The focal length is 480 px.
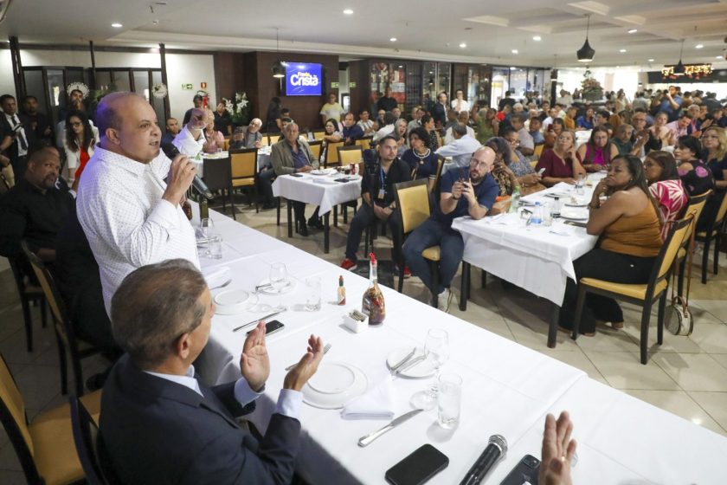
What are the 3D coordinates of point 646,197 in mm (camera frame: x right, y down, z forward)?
(1756, -281, 2943)

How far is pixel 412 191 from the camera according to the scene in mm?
3963

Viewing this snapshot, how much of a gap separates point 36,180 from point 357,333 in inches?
99.9

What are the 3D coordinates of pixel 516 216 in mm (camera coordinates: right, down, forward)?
(1121, -194, 3488)

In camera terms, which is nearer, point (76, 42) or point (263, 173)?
point (263, 173)

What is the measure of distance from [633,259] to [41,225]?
3808mm

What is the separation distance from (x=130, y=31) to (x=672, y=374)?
980 cm

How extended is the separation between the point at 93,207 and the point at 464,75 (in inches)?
657

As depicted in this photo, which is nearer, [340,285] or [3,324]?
[340,285]

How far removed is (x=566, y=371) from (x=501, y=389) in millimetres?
242

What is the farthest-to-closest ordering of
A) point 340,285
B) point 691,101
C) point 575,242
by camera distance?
point 691,101 → point 575,242 → point 340,285

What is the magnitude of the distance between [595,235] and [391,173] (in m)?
2.04

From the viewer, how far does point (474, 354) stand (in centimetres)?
163

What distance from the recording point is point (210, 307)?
114 centimetres

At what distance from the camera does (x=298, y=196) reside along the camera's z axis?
5.32 metres

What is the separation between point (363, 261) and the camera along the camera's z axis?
475 cm

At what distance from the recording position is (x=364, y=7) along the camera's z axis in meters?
7.00

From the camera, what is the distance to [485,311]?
367 cm

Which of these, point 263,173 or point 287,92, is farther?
point 287,92

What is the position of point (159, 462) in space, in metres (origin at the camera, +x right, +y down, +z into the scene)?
(-0.41, 0.44, 0.96)

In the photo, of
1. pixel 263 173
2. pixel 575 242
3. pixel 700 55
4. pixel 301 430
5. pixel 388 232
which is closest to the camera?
pixel 301 430

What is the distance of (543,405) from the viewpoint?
4.45 feet

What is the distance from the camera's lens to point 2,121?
6.65 meters
